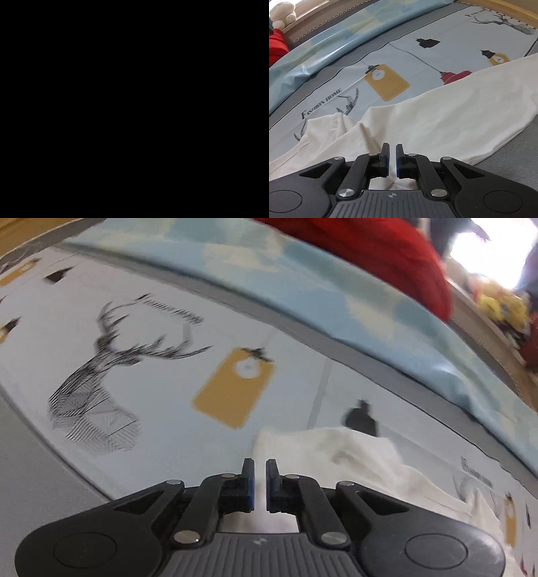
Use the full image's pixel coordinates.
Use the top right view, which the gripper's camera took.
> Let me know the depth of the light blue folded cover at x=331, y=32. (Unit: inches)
22.5
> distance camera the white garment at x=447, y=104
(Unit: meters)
0.261
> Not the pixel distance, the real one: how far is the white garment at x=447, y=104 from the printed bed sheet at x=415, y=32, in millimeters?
300
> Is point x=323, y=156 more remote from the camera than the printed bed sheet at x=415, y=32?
Nope.
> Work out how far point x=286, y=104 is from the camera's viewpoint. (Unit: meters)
0.397
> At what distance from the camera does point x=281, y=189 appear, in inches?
1.8
